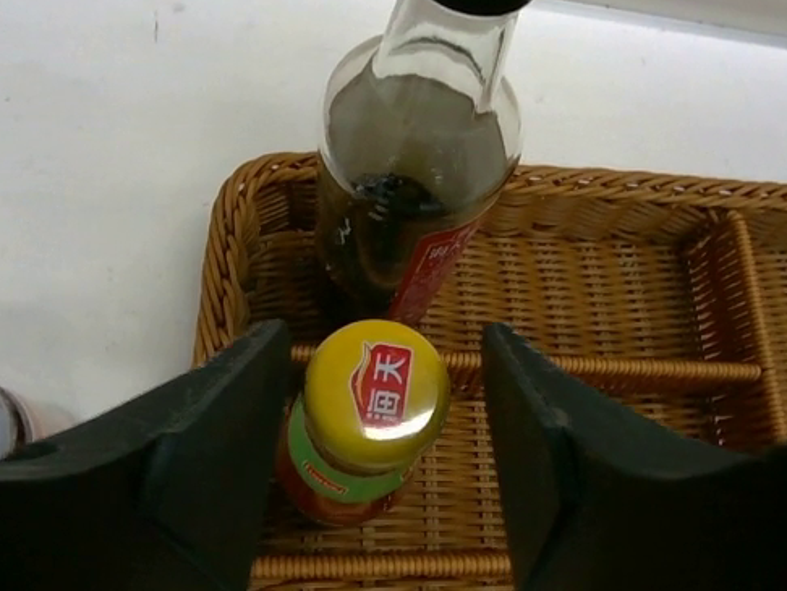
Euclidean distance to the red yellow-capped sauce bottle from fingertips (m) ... 0.018
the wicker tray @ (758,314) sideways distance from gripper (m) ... 0.185 right
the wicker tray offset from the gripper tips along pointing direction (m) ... 0.101
